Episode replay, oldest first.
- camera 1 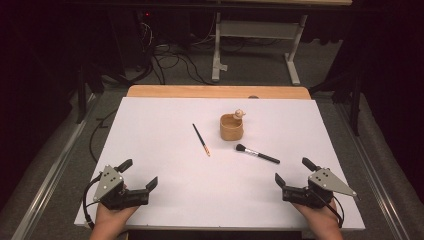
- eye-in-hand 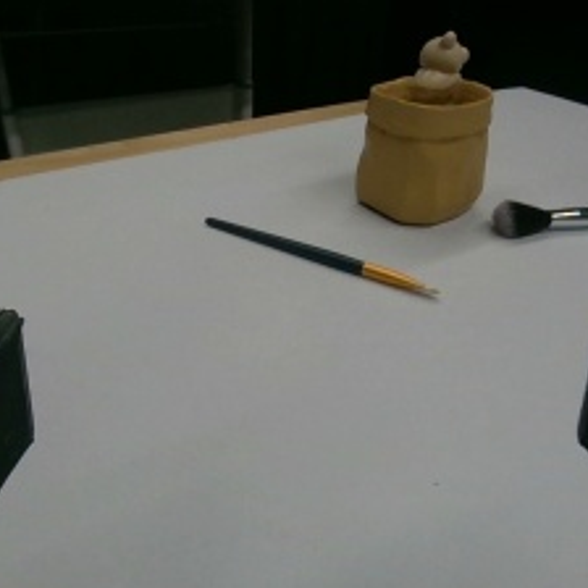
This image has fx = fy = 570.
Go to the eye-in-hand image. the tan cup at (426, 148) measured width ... 3.0 inches
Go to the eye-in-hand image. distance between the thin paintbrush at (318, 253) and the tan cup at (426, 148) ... 3.6 inches
